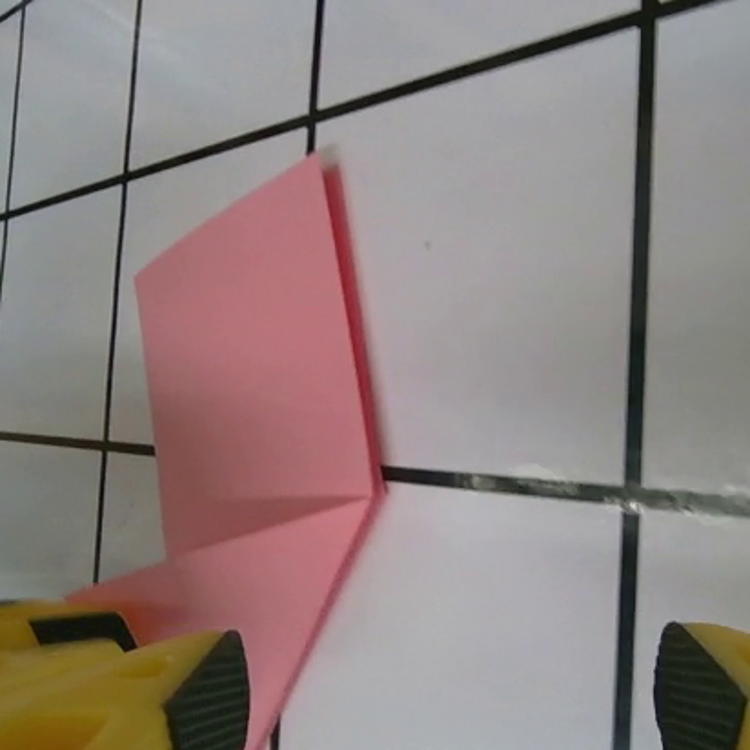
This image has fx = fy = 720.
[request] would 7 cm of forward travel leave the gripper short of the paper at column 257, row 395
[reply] Yes
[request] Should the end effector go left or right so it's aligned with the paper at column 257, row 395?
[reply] Left
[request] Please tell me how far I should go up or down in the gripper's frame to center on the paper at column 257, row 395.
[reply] 2.1 cm down
